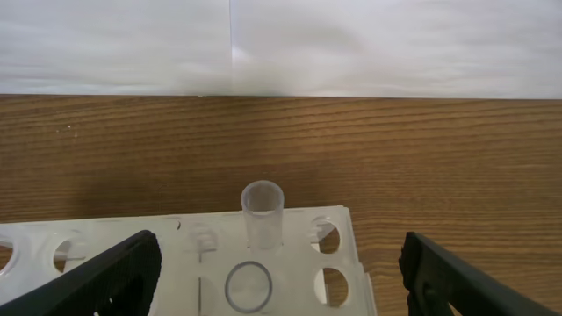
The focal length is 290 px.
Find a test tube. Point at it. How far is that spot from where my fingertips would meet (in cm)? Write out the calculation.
Where the fingertips would meet: at (280, 249), depth ≈ 9.9 cm
Test tube: at (262, 197), depth ≈ 15.7 cm
Forward = object depth - fingertip depth = 15.7 - 9.9 = 5.8 cm
Right of the fingertips ≈ -1.0 cm
Down from the fingertips ≈ -1.0 cm
Straight-line distance = √(forward² + right² + down²) = √(5.8² + (-1.0)² + (-1.0)²) = 6.0 cm
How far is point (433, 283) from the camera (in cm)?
7.8
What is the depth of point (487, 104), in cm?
32.8
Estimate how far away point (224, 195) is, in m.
0.245
